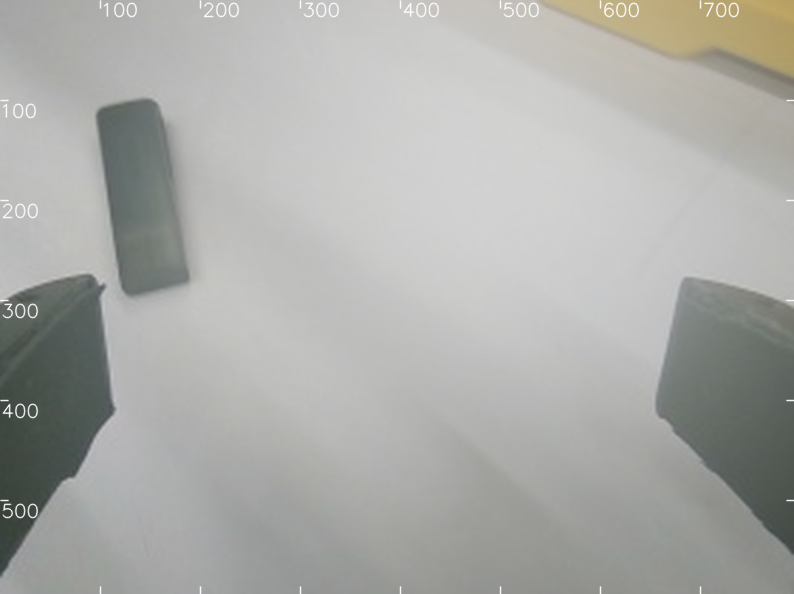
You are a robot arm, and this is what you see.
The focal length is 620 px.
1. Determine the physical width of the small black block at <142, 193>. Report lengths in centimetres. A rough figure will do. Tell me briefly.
Around 2cm, I'd say.
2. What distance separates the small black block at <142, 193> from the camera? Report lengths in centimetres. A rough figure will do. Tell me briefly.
That's 16cm.
